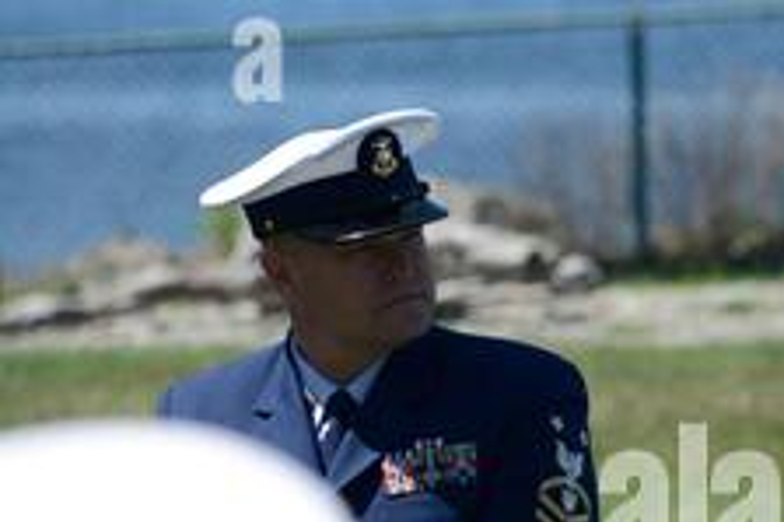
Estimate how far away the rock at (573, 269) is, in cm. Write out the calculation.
Endpoints: (547, 278), (605, 278)
Actual span ≈ 29.8 cm
Apparent span = 605 − 547 = 58 px
Focal length ≈ 4010 px
Distance from the camera = focal length × actual span ÷ apparent span = 4010 × 29.8 ÷ 58 = 2060.3 cm
